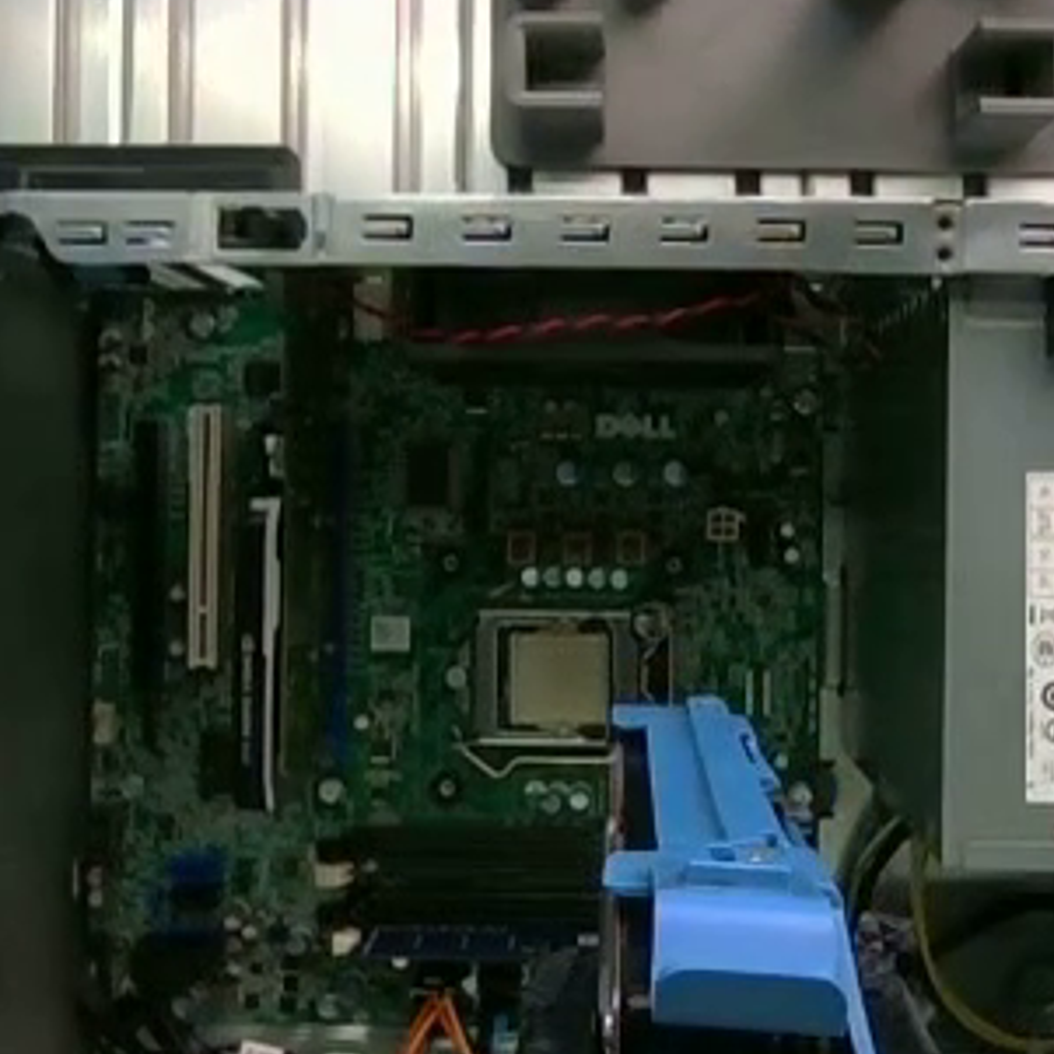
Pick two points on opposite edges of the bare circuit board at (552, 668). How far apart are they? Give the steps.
Physical span: about 24.2 cm
Edge pixels: (97, 657), (822, 675)
Span in pixels = sqrt((822 - 97)^2 + (675 - 657)^2) = 725 px
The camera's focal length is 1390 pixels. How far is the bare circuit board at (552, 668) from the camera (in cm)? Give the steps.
Depth = focal length * physical span / span in pixels = 1390 * 24.2 / 725 = 46.4 cm
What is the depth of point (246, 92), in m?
0.481
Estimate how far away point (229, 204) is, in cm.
31.0
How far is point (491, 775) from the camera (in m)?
0.458
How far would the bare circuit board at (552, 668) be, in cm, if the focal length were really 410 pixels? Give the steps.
Depth = focal length * physical span / span in pixels = 410 * 24.2 / 725 = 13.7 cm
